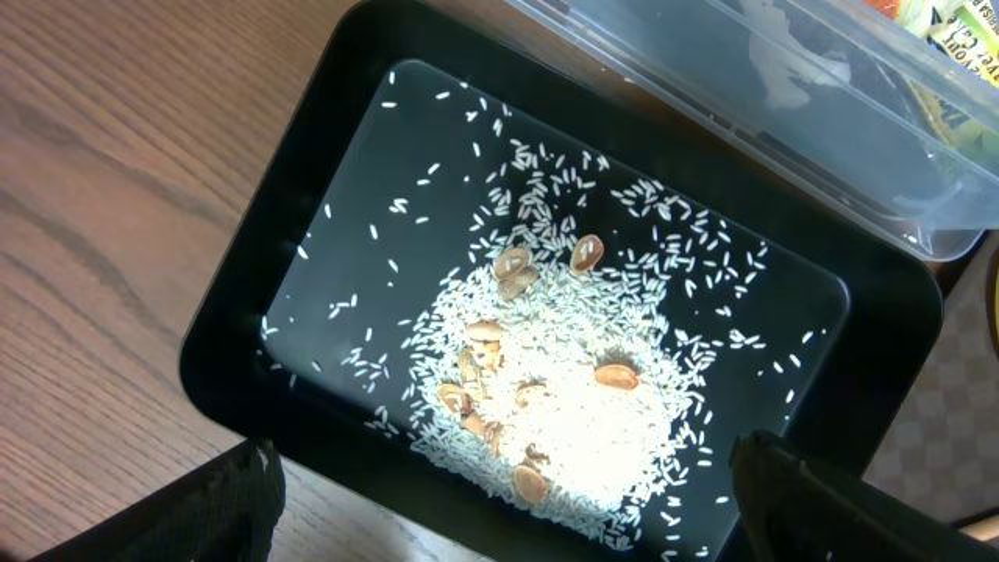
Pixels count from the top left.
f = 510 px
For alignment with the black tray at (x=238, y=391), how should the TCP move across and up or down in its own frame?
Move the gripper 4.6 inches left and 2.8 inches down.
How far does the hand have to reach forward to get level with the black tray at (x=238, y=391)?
That'd be 4.3 inches.
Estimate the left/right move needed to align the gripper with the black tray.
Roughly 4.6 inches left for the black tray.
